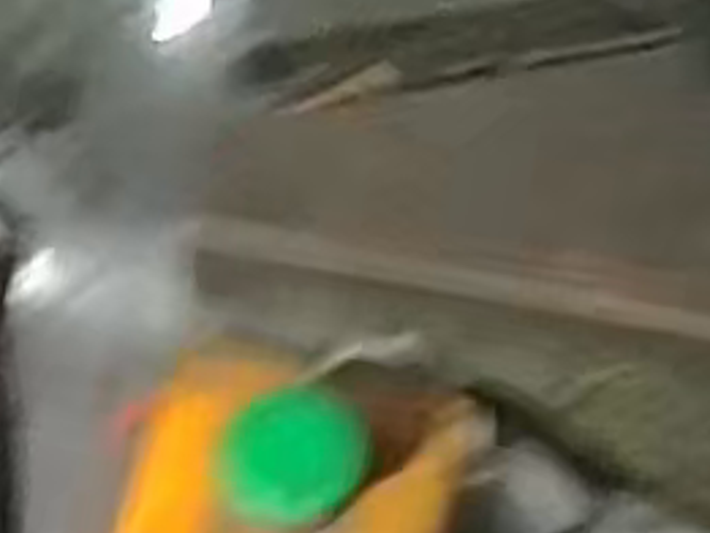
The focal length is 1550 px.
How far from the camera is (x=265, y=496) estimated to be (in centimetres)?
38.0

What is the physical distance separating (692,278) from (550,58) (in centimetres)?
6.7

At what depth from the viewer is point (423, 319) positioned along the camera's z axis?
41.5 centimetres

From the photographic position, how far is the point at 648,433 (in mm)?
434

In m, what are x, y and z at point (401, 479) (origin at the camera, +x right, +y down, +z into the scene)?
(0.012, 0.055, 0.397)

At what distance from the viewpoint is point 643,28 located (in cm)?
41.5

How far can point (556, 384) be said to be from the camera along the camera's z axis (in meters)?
0.423

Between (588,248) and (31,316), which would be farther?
(31,316)

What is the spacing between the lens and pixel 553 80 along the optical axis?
40.5 centimetres

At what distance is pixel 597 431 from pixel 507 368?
3.4 centimetres

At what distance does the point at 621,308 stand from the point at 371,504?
81mm

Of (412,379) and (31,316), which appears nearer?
(412,379)

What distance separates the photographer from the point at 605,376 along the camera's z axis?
1.375 ft

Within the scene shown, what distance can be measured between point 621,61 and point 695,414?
0.316 ft

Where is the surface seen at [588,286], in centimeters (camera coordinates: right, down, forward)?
(5.9, 0.5, 40.3)

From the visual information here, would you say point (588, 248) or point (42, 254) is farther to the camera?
point (42, 254)

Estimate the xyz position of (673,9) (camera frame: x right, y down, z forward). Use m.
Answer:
(0.083, -0.067, 0.420)

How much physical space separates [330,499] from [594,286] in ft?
0.286

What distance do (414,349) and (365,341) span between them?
0.044 feet

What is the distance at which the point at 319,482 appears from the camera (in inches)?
15.01

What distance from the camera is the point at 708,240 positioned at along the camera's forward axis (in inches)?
15.86
